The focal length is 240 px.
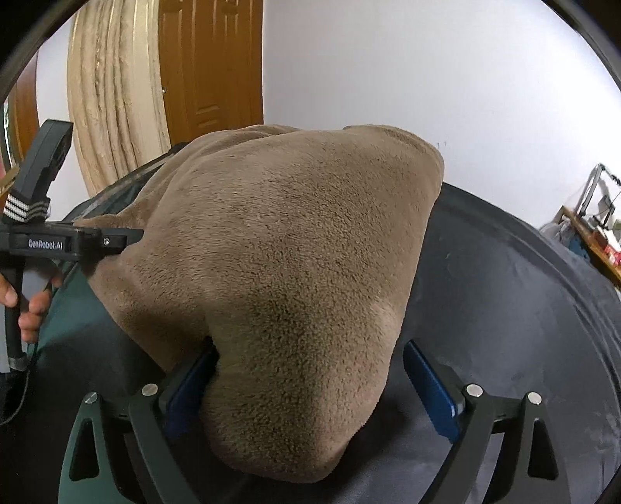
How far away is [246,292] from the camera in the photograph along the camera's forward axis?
0.281 ft

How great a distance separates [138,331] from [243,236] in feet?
0.239

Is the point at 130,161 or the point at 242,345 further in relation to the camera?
the point at 130,161

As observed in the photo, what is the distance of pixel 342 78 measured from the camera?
3.447 feet

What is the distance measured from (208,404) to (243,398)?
0.018m

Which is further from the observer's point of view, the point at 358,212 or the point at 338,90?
the point at 338,90

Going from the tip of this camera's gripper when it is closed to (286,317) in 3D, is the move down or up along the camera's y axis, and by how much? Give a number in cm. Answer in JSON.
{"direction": "up", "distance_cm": 2.0}

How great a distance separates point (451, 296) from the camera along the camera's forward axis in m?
0.188

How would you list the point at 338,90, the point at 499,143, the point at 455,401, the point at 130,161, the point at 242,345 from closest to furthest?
1. the point at 455,401
2. the point at 242,345
3. the point at 130,161
4. the point at 499,143
5. the point at 338,90

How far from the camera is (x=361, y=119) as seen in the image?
3.925 ft

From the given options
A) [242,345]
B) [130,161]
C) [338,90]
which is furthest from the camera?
[338,90]

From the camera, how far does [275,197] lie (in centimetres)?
9.7

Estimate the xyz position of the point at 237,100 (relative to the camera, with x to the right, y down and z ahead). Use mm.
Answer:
(-481, -1059, 1139)

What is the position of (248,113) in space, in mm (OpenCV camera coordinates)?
(-445, -1046, 1280)

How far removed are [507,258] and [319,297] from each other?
281 mm

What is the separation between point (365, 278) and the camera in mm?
90

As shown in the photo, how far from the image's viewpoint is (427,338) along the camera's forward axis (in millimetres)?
159

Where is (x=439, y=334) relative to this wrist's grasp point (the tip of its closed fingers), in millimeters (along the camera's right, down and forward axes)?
(95, 12, 33)

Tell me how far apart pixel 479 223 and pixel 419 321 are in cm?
21.2

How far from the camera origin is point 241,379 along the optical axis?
8.0cm

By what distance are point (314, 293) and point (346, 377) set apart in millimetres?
33

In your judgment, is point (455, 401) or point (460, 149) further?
point (460, 149)

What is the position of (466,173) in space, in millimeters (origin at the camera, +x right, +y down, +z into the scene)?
(893, -582, 1111)

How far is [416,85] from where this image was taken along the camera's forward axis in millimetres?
914

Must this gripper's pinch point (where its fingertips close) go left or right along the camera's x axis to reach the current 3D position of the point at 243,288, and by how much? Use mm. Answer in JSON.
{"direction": "left", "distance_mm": 28}

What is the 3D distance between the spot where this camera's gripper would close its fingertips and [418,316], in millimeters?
93

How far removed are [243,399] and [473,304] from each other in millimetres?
201
